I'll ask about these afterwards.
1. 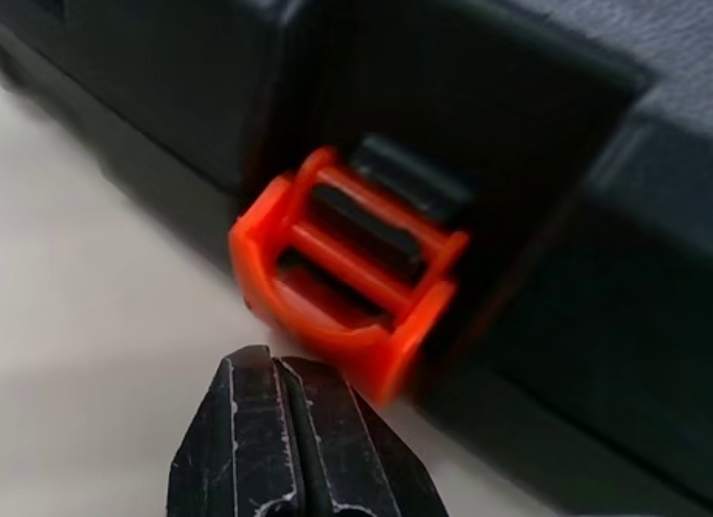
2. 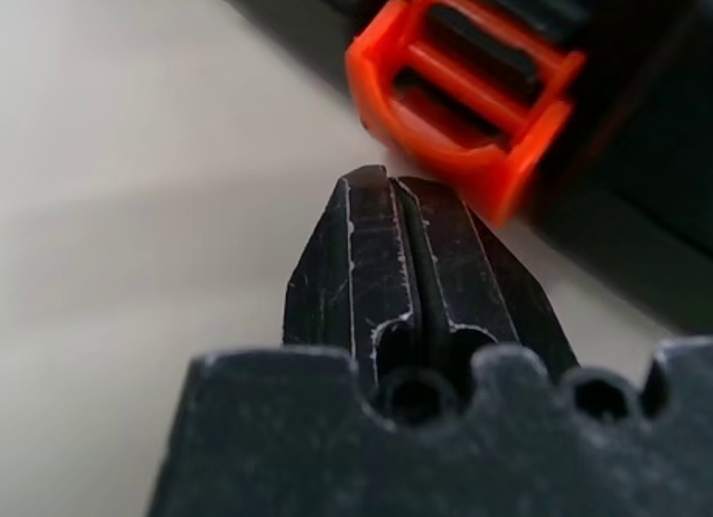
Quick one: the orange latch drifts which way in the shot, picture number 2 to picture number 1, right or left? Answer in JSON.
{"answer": "left"}
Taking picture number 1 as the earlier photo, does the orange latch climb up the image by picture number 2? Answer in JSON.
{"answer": "yes"}
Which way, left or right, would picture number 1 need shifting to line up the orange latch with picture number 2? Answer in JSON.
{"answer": "right"}
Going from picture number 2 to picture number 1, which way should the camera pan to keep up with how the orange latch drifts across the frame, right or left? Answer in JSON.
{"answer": "left"}
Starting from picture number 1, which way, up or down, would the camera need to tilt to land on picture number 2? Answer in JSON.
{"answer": "down"}
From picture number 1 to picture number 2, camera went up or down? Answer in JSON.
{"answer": "down"}
